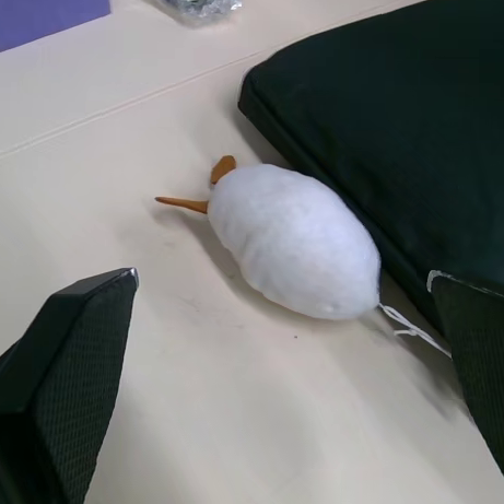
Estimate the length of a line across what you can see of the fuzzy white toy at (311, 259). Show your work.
Real size ~ 5.5 cm
Edge pixels: (275, 301), (353, 214)
Size in the image = sqrt((353 - 275)**2 + (301 - 214)**2) = 117 px
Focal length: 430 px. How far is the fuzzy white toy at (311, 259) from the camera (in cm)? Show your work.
Distance = focal length * real size / size in the image = 430 * 5.5 / 117 = 20.2 cm
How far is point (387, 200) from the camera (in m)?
0.211
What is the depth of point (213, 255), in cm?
23.2
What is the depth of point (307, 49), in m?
0.276
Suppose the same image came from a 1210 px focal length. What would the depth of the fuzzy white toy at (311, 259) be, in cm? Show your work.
Distance = focal length * real size / size in the image = 1210 * 5.5 / 117 = 56.9 cm
